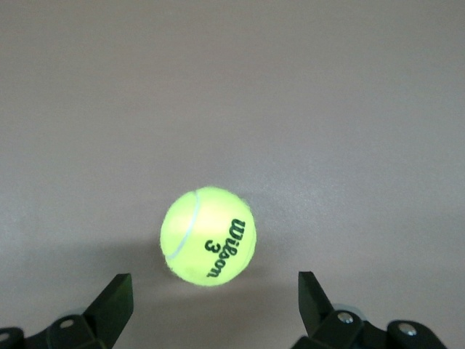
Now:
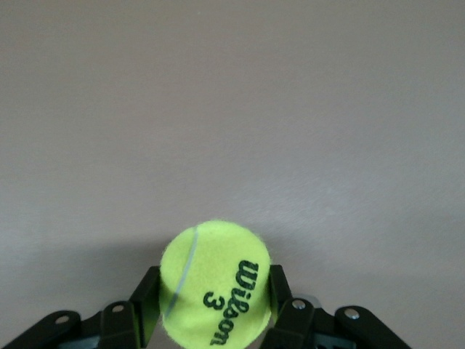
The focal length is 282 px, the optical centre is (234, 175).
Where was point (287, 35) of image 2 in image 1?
[244, 33]
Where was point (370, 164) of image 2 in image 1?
[307, 142]
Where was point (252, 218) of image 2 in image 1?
[208, 184]
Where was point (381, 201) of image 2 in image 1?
[315, 172]
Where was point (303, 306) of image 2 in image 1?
on the gripper
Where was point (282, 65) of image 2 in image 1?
[239, 58]
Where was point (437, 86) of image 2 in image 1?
[366, 79]
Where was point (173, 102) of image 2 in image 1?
[146, 88]
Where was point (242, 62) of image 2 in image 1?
[205, 56]
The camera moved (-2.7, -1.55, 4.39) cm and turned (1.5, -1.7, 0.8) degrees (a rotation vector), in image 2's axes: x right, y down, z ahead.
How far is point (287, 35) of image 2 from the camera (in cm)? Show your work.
Same point in image 1: (244, 33)
Lens distortion: small
Without the rotation = (244, 33) rotated by (-1.5, 1.7, -0.8) degrees = (250, 42)
Shift in x = 250 - 287 = -37 px
Pixels from centre = 250 - 234 = 16 px
Depth = (focal length × move right - pixels from centre × move ahead) / shift = (282 × (-2.7) - 16 × 4.39) / (-37) = (-761.4 - 70.24) / (-37) = -831.64 / (-37) = 22.5 cm
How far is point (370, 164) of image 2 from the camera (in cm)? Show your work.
Same point in image 1: (307, 142)
Lens distortion: small
Without the rotation = (307, 142) rotated by (-1.5, 1.7, -0.8) degrees = (315, 148)
Shift in x = 315 - 370 = -55 px
Pixels from centre = 315 - 234 = 81 px
Depth = (focal length × move right - pixels from centre × move ahead) / shift = (282 × (-2.7) - 81 × 4.39) / (-55) = (-761.4 - 355.59) / (-55) = -1116.99 / (-55) = 20.3 cm
